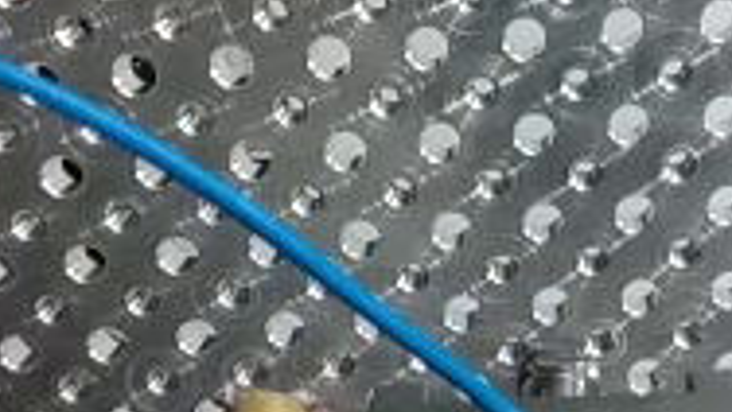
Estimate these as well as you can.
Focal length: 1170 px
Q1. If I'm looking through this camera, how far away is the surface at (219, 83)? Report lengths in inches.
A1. Around 9.8 in.

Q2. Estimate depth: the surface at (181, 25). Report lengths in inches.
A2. It's about 9.7 in away.

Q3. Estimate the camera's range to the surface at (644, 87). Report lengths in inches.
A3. 9.4 in, roughly.

